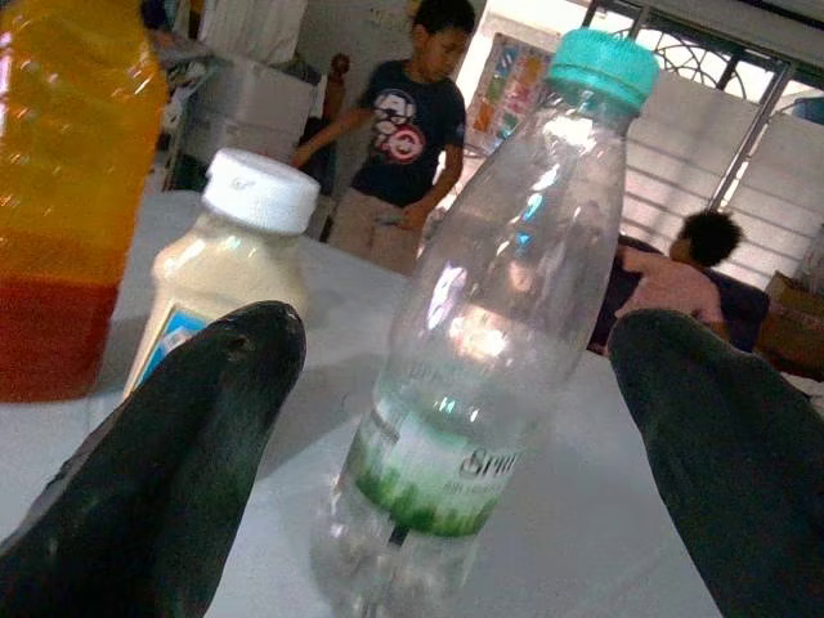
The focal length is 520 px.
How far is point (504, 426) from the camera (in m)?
0.154
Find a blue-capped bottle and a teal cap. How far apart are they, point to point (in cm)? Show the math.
Blue-capped bottle: at (496, 316), depth ~ 14.7 cm
Teal cap: at (599, 61), depth ~ 13.9 cm
Offset in the image plane ~ 7.3 cm
Depth offset = 14.7 - 13.9 = 0.8 cm
Straight-line distance = sqrt(offset in the image plane**2 + depth offset**2) = sqrt(7.3**2 + 0.8**2) = 7.3 cm
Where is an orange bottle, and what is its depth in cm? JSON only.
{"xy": [81, 77], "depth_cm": 18.8}
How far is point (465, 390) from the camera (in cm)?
15.2
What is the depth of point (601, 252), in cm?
14.4
